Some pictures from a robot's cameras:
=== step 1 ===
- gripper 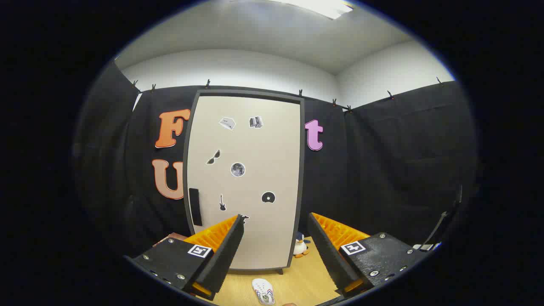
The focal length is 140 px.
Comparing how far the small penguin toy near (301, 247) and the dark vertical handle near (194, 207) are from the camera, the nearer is the dark vertical handle.
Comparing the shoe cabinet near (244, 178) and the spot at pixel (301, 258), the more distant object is the spot at pixel (301, 258).
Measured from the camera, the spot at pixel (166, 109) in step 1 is 29.7 in away.
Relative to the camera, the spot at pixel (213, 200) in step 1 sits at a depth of 14.6 in.
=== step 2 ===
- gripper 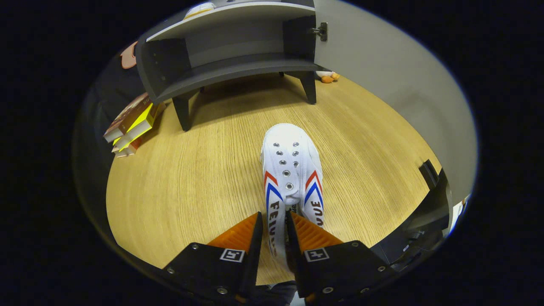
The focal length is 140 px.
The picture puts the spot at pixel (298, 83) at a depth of 14.8 in.
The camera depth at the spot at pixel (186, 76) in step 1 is 39.8 in.
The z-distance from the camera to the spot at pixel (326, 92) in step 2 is 13.5 in.
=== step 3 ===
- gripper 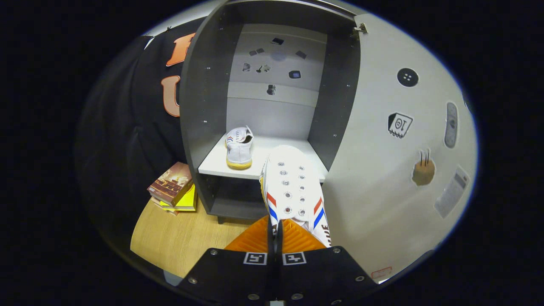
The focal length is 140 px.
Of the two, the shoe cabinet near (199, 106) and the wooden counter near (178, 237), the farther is the wooden counter.
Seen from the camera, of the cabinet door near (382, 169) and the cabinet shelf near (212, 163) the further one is the cabinet shelf.
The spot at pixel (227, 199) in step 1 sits 15.0 in from the camera.
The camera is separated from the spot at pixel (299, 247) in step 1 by 22.9 in.
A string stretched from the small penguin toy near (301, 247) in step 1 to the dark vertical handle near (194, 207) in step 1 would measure 22.9 in.
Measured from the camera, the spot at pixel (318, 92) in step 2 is 13.5 in away.
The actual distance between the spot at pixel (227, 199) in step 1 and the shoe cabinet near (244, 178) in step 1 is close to 3.6 in.
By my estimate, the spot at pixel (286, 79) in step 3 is 17.2 in from the camera.
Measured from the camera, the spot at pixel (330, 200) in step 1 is 43.4 in away.
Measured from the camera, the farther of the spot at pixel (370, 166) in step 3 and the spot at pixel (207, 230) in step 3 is the spot at pixel (207, 230) in step 3.
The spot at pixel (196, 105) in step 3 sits 9.4 in from the camera.
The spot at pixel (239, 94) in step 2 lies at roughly 13.1 in from the camera.
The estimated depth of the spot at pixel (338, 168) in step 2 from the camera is 7.8 in.
